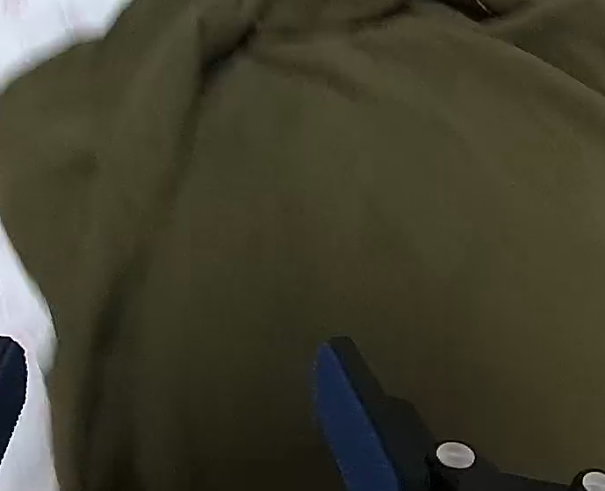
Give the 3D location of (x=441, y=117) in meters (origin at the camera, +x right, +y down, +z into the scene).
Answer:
(0.085, -0.073, 0.311)

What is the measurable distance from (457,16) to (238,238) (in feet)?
0.73

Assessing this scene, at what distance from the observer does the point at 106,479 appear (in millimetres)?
241

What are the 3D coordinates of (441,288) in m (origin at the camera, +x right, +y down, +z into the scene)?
(0.071, 0.022, 0.268)

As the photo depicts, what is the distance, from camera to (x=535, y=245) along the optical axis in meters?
0.27

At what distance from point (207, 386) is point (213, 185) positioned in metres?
0.12

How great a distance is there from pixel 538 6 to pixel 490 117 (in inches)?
4.56

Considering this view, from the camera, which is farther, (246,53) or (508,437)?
(246,53)

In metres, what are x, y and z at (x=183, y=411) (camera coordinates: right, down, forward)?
(-0.056, 0.083, 0.255)

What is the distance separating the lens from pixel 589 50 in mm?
323

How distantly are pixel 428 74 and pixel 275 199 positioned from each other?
12.9 cm

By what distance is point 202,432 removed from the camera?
25.0 cm

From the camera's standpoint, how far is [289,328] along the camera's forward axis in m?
0.27

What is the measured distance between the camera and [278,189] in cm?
30.0

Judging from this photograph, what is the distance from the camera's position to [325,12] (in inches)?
13.85

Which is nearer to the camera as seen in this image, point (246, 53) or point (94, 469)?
point (94, 469)

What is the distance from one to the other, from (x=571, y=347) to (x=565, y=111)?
0.475 ft

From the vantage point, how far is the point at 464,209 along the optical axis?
285mm

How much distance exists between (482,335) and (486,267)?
0.04 metres

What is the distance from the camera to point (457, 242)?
0.910ft
